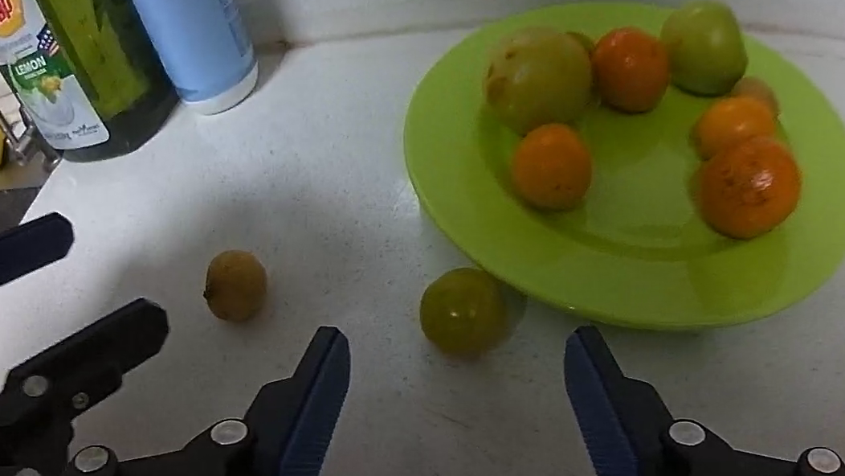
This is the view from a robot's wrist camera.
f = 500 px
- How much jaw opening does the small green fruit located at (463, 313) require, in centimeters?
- Something like 3.0cm.
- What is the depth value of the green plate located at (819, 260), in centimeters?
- The depth is 15.0cm.
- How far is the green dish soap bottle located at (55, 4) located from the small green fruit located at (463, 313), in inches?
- roughly 11.1in
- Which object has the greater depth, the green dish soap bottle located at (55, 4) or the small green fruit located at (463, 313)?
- The farther one is the green dish soap bottle.
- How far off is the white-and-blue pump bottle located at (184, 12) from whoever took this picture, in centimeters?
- About 23.9cm.
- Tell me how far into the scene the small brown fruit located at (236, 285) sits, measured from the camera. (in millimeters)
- 176mm, roughly.
